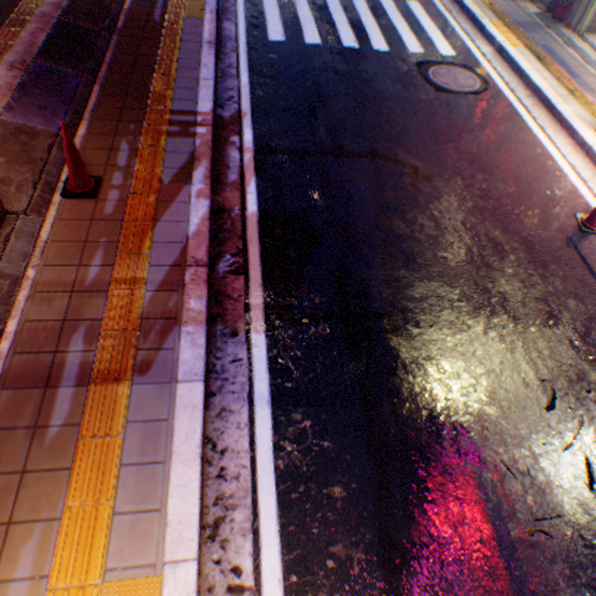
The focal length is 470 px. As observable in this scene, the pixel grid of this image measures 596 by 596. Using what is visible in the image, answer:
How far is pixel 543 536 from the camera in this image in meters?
3.87

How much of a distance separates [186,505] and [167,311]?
182cm

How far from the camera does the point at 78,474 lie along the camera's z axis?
362 cm

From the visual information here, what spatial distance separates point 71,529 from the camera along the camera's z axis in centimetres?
339

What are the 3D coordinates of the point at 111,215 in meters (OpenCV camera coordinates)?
(-2.11, -0.95, 5.38)

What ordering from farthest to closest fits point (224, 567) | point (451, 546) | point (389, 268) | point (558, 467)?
point (389, 268), point (558, 467), point (451, 546), point (224, 567)

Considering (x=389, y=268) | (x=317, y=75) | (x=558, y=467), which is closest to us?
(x=558, y=467)

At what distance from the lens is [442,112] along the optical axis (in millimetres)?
8236

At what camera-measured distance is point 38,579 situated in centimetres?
320

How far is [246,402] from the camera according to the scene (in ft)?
14.2

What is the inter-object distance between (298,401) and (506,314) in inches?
106

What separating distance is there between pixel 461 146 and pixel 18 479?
7.29 meters

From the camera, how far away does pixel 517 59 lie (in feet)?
31.7

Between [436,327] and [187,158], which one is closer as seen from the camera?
[436,327]

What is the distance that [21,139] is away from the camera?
585cm

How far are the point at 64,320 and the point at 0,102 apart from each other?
3.64 metres

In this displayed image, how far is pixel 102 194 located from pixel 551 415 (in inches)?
214

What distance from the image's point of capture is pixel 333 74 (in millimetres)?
8709

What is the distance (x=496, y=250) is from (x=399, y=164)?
6.70ft

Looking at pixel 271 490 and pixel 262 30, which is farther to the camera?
pixel 262 30

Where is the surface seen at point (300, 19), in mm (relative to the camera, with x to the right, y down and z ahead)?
(81, -6202, 10216)

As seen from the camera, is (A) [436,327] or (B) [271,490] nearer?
(B) [271,490]

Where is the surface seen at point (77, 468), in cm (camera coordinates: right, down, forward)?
(-164, 127, 364)
